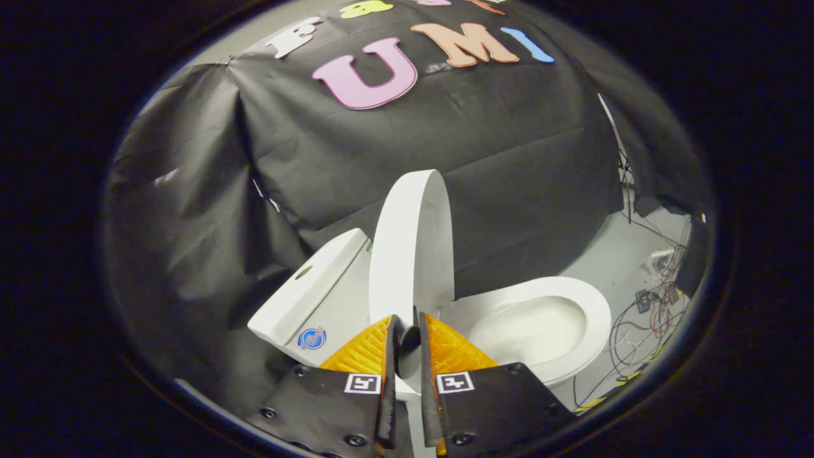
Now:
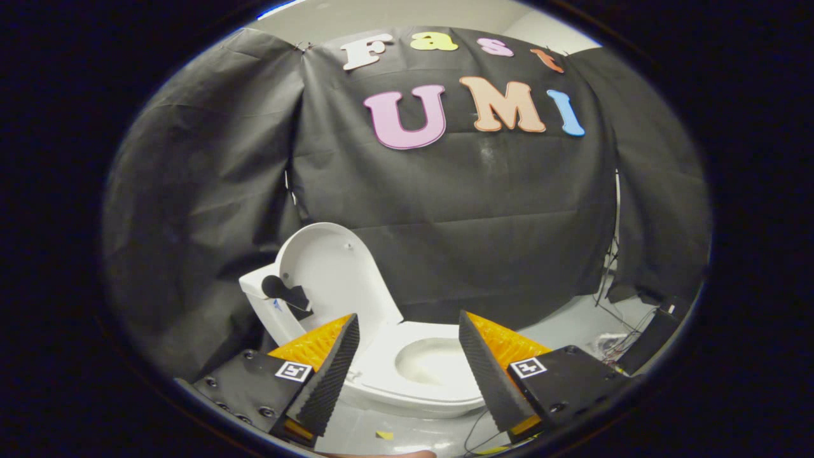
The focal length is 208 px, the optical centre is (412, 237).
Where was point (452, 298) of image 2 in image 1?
[491, 253]
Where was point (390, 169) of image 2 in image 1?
[371, 132]
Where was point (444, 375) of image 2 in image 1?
[531, 340]
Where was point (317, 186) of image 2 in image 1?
[294, 181]
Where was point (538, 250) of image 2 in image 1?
[562, 178]
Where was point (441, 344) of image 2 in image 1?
[517, 309]
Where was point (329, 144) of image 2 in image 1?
[289, 131]
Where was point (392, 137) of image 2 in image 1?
[359, 98]
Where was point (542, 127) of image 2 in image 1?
[514, 57]
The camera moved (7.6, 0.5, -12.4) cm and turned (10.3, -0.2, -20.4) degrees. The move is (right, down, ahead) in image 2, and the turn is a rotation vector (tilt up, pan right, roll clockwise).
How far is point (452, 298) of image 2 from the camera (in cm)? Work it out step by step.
In image 1: (491, 253)
Lens distortion: too large to triangulate
Estimated depth ≈ 80.5 cm
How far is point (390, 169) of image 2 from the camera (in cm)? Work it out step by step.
In image 1: (371, 132)
Lens distortion: too large to triangulate
Estimated depth ≈ 72.0 cm
